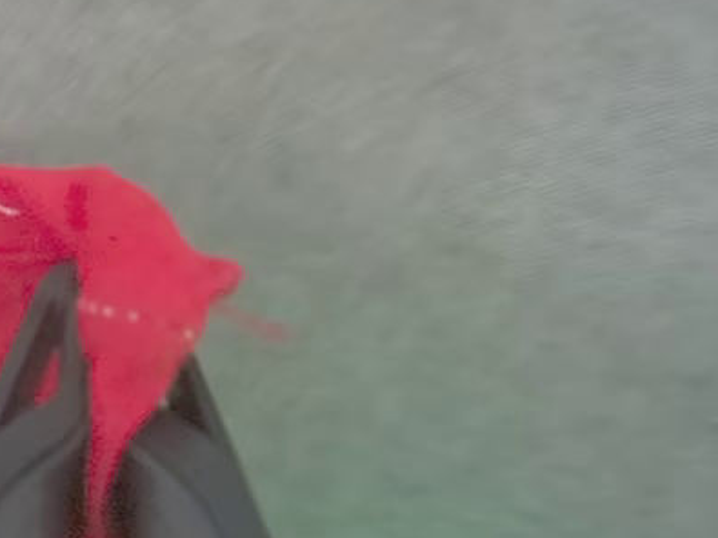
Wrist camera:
pixel (x=244, y=249) distance from viewpoint ... 140 mm
pixel (x=348, y=220) distance from pixel (x=244, y=249) ... 17 mm
pixel (x=348, y=220) camera distance ... 144 mm
